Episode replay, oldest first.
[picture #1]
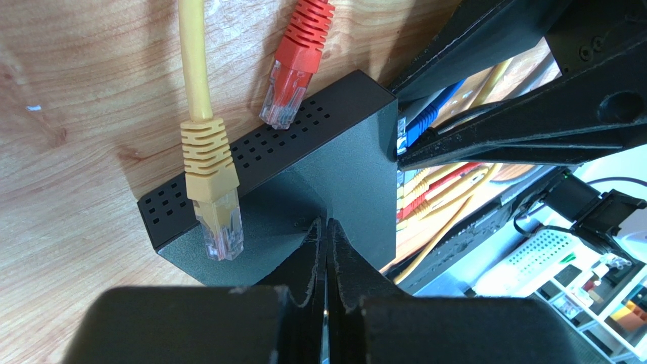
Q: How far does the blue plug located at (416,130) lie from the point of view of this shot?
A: 151 mm
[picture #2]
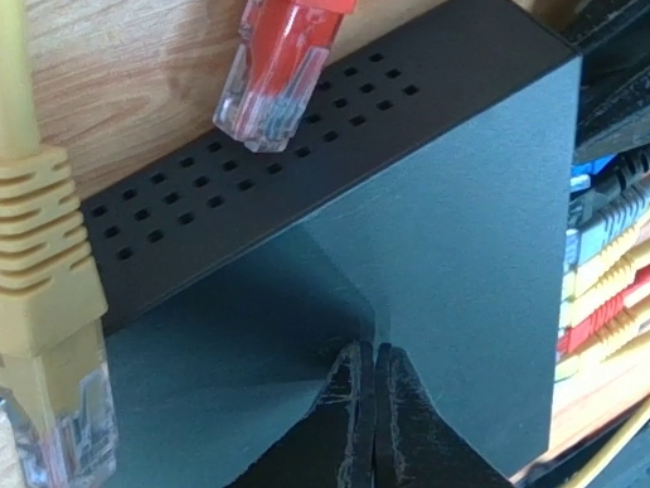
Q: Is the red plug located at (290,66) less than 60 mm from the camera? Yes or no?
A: no
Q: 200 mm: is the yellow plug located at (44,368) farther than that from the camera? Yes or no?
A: no
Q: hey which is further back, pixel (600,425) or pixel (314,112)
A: pixel (600,425)
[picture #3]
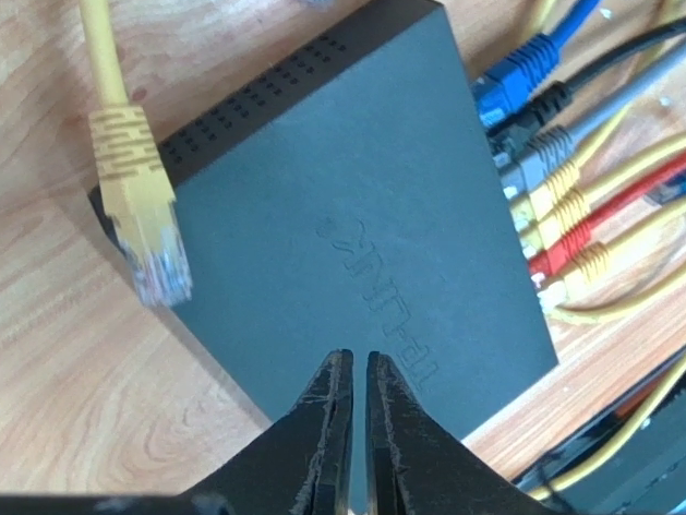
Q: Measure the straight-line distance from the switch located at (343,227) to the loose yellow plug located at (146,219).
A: 59 mm
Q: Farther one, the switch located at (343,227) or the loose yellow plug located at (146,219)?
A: the switch
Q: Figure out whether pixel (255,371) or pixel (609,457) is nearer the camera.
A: pixel (255,371)
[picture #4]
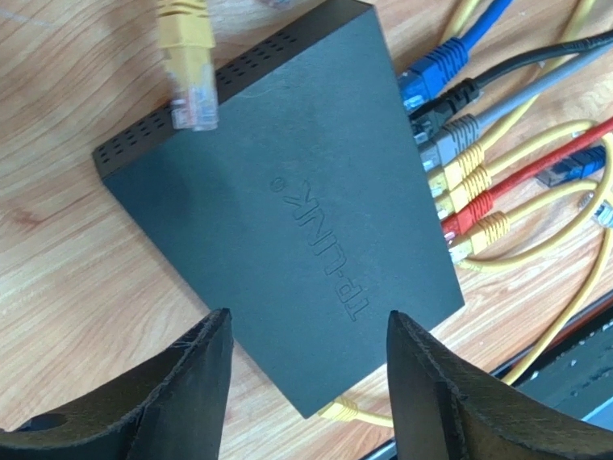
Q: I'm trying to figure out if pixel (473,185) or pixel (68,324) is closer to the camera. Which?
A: pixel (68,324)
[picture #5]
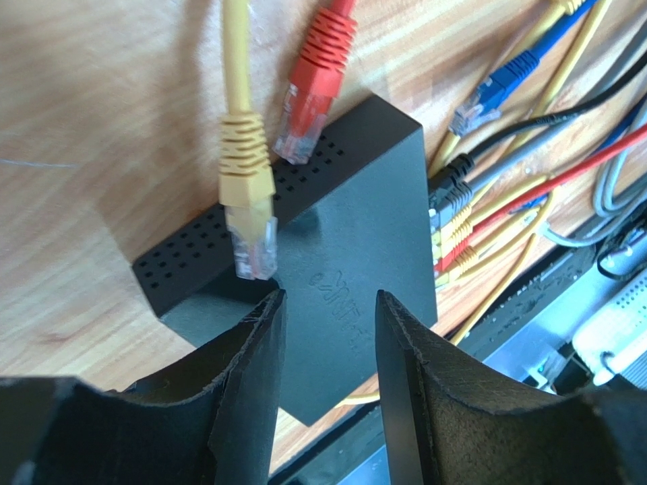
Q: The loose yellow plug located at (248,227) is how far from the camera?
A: 114 mm
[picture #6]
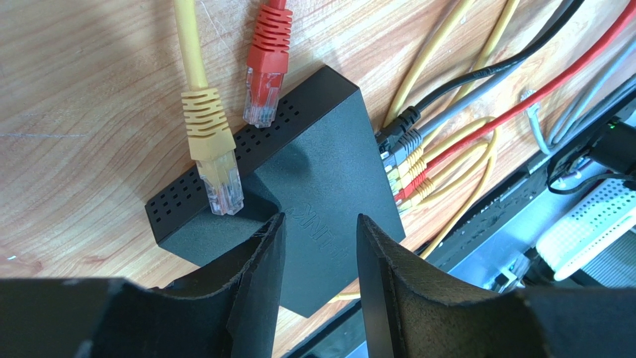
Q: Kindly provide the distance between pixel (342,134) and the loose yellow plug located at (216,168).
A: 57 mm
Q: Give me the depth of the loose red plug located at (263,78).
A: 118 mm
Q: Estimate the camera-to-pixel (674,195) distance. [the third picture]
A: 298 mm
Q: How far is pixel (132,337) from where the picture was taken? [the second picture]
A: 116 mm
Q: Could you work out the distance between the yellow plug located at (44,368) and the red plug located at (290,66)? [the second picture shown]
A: 52 mm
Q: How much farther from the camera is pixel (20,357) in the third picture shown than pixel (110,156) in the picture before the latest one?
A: 84 mm
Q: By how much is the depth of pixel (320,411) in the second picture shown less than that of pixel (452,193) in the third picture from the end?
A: 124 mm
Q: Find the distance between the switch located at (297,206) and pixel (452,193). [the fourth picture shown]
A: 80 mm
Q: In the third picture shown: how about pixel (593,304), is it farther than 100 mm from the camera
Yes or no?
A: yes
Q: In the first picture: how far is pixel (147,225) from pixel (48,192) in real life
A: 29 mm
